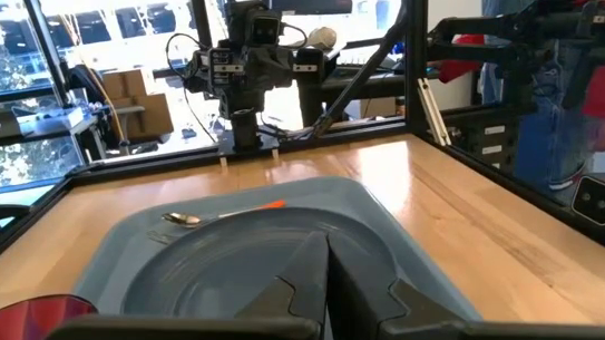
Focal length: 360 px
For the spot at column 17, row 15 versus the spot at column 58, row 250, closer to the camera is the spot at column 58, row 250.
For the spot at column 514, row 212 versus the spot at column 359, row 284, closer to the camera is the spot at column 359, row 284.
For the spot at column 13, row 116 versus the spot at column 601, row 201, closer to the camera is the spot at column 601, row 201.
